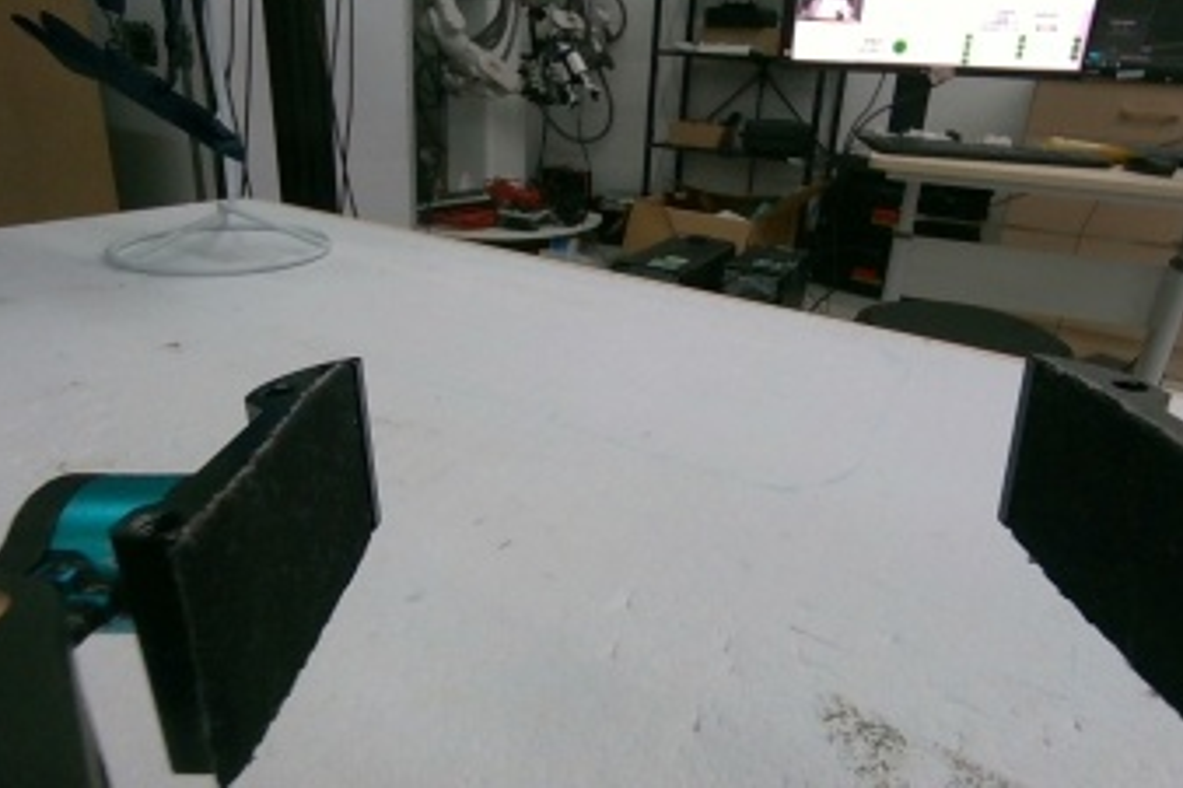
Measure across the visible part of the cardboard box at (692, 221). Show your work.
Physical span ≈ 61.8 cm
Edges: (626, 225), (798, 216)
Span in the image = √((798 − 626)² + (225 − 216)²) = 172 px
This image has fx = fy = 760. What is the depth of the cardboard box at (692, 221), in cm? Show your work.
Depth = focal length × physical span / span in the image = 760 × 61.8 / 172 = 273.1 cm
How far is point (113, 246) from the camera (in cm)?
49.8
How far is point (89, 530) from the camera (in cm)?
6.5
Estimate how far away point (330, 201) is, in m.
1.399
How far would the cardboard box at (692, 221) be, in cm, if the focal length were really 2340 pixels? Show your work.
Depth = focal length × physical span / span in the image = 2340 × 61.8 / 172 = 840.8 cm
